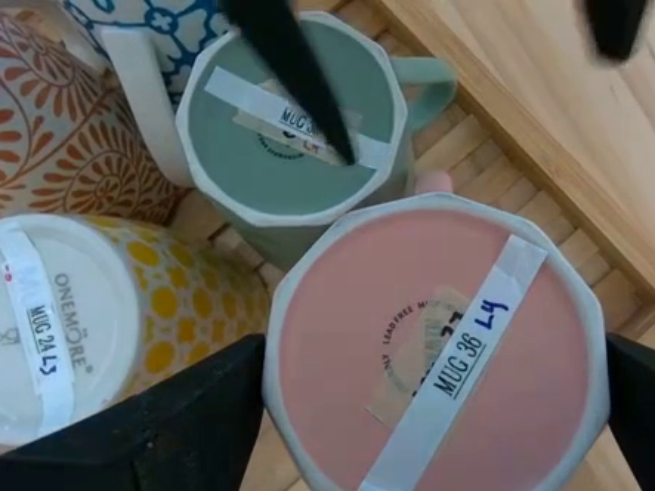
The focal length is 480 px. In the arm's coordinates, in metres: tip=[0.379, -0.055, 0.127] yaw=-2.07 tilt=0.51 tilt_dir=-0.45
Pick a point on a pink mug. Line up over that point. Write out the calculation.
Pink mug: pixel (430, 363)
Going straight down, the gripper lands at: (438, 352)
Offset right in the picture ≈ -0.002 m
Offset up in the picture ≈ -0.002 m
Picture right, in the arm's axes = (cos(yaw), sin(yaw)) = (cos(-2.07), sin(-2.07)) = (-0.479, -0.878)
Picture up, in the arm's axes = (-sin(yaw), cos(yaw)) = (0.878, -0.479)
Move = offset right * picture right + offset up * picture up = -0.002 * (-0.479, -0.878) + (-0.002) * (0.878, -0.479) = (-0.001, 0.003) m
New position = tip + move = (0.379, -0.055) + (-0.001, 0.003) = (0.378, -0.052) m
Length of the move = sqrt((-0.001)^2 + 0.003^2) = 0.003 m
Lined up before the move (within 0.02 m)? 0.003 < 0.02, so yes
